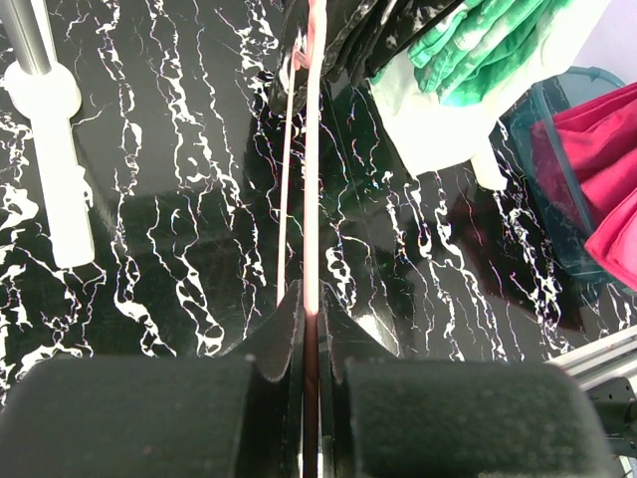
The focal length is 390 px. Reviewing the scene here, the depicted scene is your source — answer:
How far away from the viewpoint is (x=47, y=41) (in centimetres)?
39.6

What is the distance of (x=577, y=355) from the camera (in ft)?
1.766

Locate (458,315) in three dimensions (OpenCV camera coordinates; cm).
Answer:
(17.4, 9.1, 48.8)

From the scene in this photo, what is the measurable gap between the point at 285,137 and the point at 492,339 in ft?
1.198

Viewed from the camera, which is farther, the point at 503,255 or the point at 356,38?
the point at 503,255

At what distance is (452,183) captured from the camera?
0.554 meters

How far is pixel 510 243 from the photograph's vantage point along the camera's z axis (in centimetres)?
55.8

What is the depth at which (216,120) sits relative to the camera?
17.79 inches

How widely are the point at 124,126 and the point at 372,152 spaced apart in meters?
0.299

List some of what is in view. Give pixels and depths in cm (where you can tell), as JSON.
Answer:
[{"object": "translucent teal bin", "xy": [542, 214], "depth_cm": 59.1}, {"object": "thin pink wire hanger", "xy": [312, 149]}]

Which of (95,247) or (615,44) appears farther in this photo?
(615,44)

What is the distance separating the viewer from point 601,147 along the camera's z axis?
1.648 feet

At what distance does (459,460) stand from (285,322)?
3.03 inches

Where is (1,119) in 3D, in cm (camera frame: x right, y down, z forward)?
(-30.6, -11.8, 36.9)

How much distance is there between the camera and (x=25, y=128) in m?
0.374

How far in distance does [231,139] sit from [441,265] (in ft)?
0.998

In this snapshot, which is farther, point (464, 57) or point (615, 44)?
point (615, 44)

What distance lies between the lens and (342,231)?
0.465m
